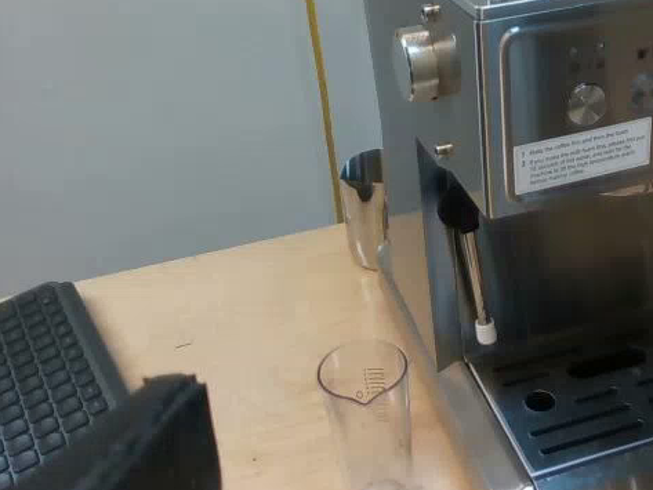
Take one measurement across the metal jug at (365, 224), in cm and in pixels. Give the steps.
Physical size ≈ 10.8 cm
Opposite edges: (359, 153), (369, 270)
Apparent size = √((369 - 359)² + (270 - 153)²) = 117 px
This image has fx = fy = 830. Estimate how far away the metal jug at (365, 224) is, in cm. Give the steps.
Depth = focal length × physical size / apparent size = 830 × 10.8 / 117 = 76.6 cm
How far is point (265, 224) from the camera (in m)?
1.197
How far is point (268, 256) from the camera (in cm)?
80.5
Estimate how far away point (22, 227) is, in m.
1.076
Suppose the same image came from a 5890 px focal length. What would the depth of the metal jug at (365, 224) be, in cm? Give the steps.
Depth = focal length × physical size / apparent size = 5890 × 10.8 / 117 = 543.7 cm
